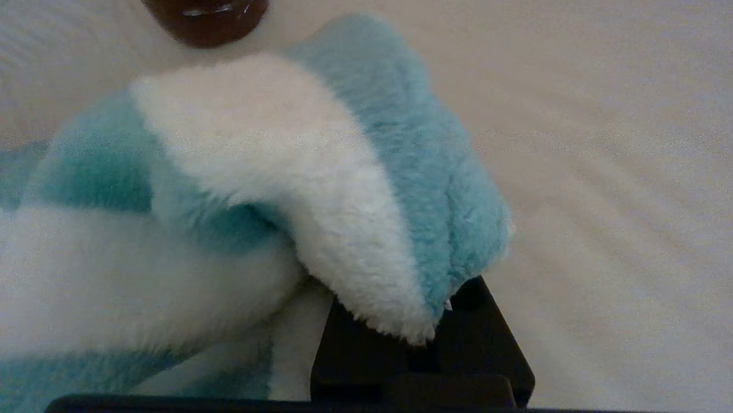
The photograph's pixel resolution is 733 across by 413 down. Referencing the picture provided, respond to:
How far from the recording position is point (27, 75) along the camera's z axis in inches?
7.99

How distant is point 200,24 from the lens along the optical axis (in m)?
0.18

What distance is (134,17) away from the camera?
0.21 meters

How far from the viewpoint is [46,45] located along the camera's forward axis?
211 mm

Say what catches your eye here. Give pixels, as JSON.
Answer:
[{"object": "cloth", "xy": [257, 171]}]

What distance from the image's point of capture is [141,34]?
0.683ft

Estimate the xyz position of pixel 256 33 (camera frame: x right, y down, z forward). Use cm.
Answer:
(-6.0, -9.5, 19.8)

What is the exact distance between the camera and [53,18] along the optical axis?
0.22 m

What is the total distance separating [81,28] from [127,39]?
34 millimetres

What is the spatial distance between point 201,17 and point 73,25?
99 mm

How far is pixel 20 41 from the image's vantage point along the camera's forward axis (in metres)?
0.21

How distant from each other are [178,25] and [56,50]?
0.280 feet

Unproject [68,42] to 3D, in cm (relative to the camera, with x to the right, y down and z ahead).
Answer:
(-17.0, -9.6, 21.0)

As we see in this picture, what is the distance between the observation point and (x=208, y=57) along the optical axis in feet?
0.64
